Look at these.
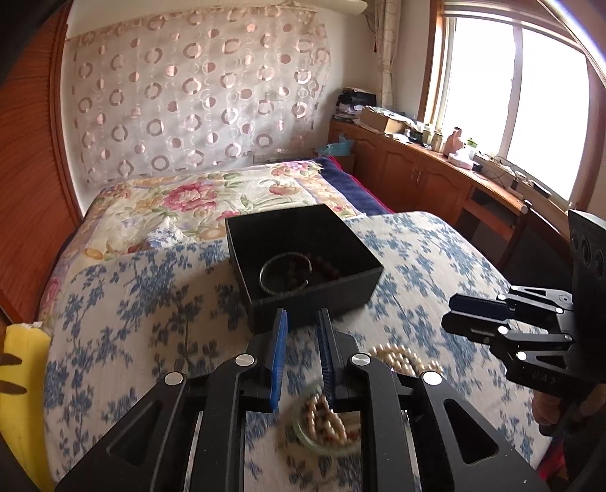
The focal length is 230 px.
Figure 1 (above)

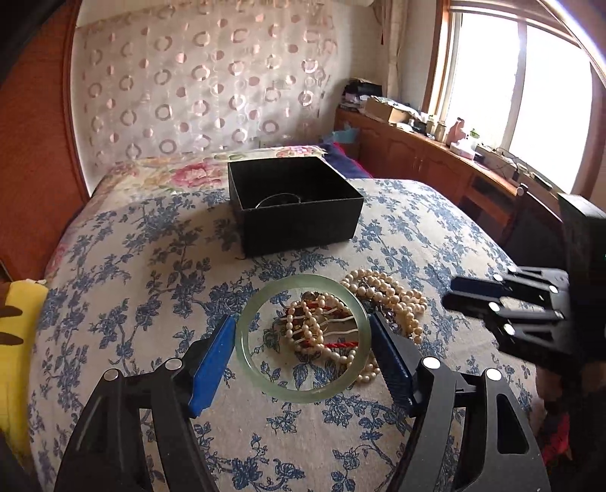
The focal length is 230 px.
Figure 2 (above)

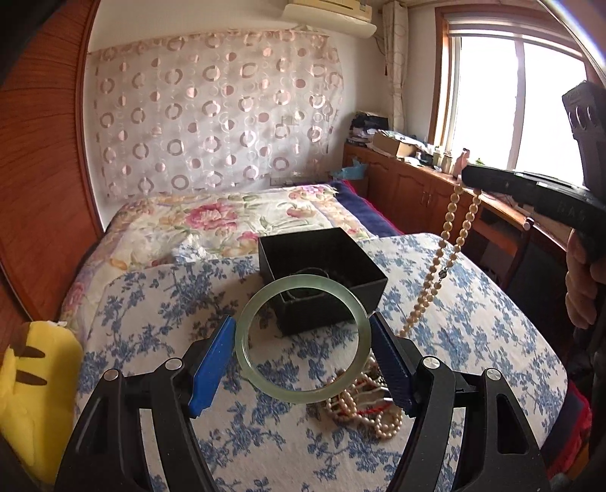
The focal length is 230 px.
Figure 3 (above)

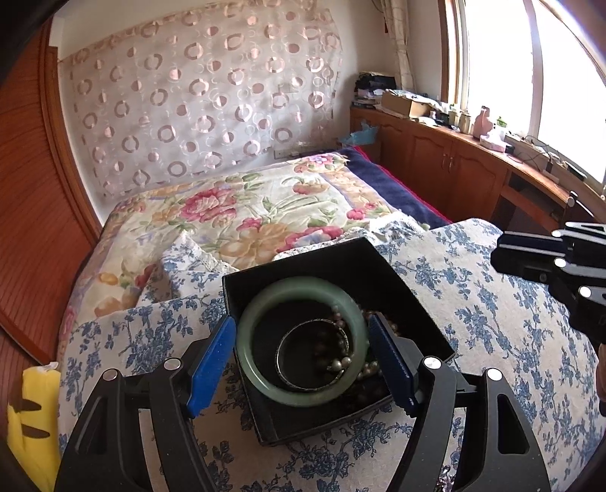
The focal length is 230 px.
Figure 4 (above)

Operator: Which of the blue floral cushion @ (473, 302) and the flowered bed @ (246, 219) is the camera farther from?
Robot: the flowered bed
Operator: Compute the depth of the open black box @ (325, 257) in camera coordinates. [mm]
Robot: 196 mm
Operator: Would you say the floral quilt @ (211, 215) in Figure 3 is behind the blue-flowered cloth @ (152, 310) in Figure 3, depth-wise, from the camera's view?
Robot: yes
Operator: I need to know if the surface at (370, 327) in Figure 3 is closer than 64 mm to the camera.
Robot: no
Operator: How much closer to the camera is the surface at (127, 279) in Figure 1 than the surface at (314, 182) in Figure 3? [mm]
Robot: 1962 mm
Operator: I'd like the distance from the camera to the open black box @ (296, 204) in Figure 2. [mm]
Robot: 208 mm
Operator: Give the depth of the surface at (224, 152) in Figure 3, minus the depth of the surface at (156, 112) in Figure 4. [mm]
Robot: 542 mm
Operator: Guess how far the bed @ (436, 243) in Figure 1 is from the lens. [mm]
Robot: 359 mm
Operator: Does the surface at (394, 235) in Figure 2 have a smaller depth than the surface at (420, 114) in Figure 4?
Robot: yes
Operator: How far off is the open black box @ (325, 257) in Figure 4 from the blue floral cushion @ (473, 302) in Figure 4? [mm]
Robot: 176 mm
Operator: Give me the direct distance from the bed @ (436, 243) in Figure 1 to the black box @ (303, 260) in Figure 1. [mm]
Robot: 253 mm
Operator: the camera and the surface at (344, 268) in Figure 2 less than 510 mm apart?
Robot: yes
